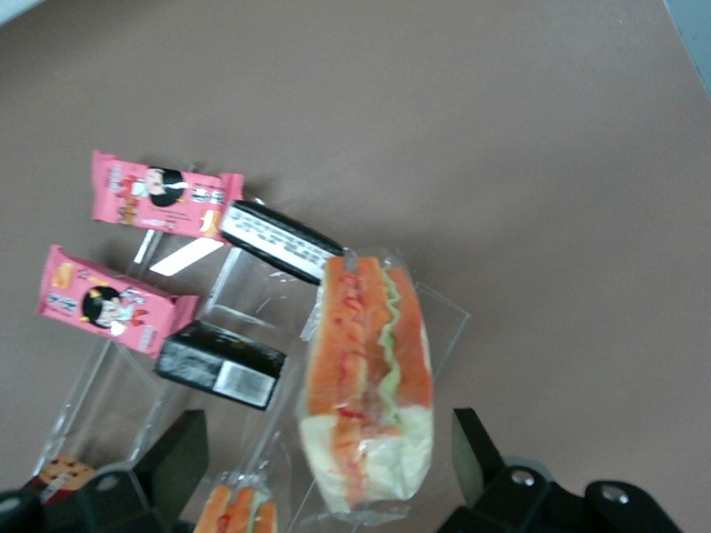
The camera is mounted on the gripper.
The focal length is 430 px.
Q1. What's the left-right and up-down distance between where the gripper is pointing and the sandwich at <368, 383>, in mm?
A1. 13 millimetres right / 8 millimetres up

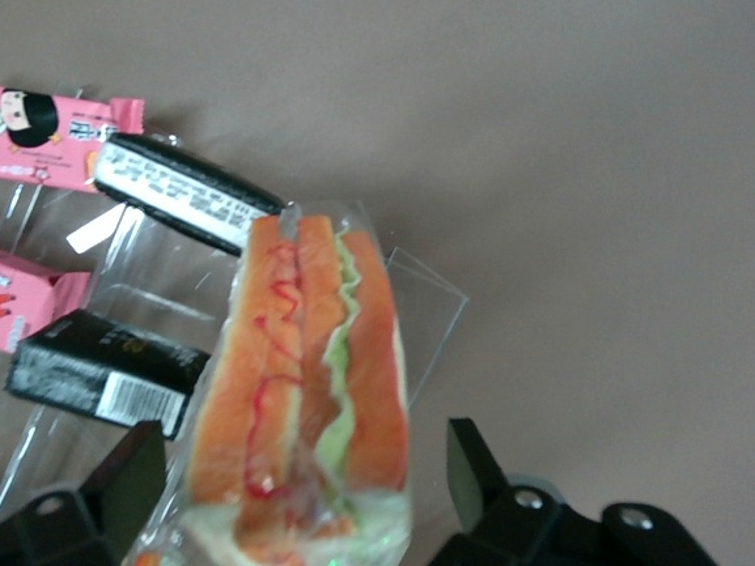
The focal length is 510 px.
Q2. What's the left-right and up-down distance between where the gripper is pointing and the black-and-white box at <187, 194>?
A: 52 millimetres left / 70 millimetres up B: 52 millimetres left / 70 millimetres down C: 52 millimetres right / 70 millimetres up D: 52 millimetres right / 70 millimetres down
A2. A

